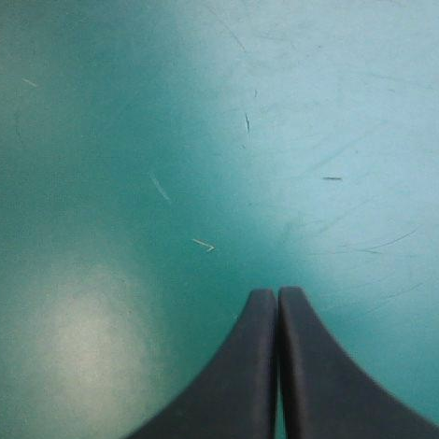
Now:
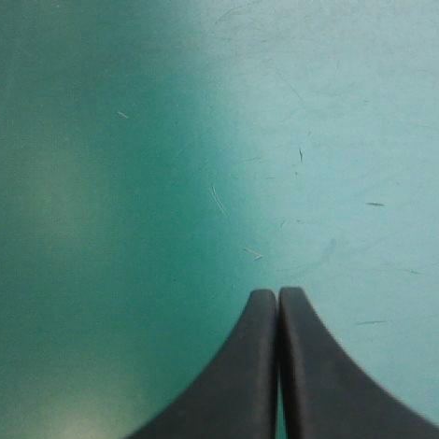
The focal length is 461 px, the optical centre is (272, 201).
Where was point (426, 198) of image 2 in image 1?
[387, 167]
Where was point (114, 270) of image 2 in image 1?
[54, 276]
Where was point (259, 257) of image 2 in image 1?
[211, 248]
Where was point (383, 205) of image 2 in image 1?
[341, 179]
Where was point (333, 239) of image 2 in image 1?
[289, 222]
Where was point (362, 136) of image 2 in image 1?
[317, 95]
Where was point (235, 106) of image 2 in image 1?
[165, 64]
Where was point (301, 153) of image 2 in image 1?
[248, 121]
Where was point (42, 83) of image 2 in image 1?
out of view
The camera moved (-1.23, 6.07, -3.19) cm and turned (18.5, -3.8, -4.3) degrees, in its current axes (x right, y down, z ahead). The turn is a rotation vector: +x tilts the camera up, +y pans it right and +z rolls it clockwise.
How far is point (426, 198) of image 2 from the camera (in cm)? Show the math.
In image 1: (387, 167)
Lens distortion: small
Corrected for the turn = (387, 167) rotated by (-18.5, 3.8, 4.3) degrees = (421, 330)
Shift in y = 330 − 198 = 132 px
Pixels from centre = 330 − 201 = 129 px
Depth = (focal length × move down − pixels from centre × move ahead) / shift = (461 × 6.07 − 129 × (-3.19)) / 132 = (2798.27 − (-411.51)) / 132 = 3209.78 / 132 = 24.3 cm
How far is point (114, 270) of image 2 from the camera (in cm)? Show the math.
In image 1: (54, 276)
Lens distortion: small
Corrected for the turn = (54, 276) rotated by (-18.5, 3.8, 4.3) degrees = (59, 420)
Shift in y = 420 − 270 = 150 px
Pixels from centre = 420 − 201 = 219 px
Depth = (focal length × move down − pixels from centre × move ahead) / shift = (461 × 6.07 − 219 × (-3.19)) / 150 = (2798.27 − (-698.61)) / 150 = 3496.88 / 150 = 23.3 cm
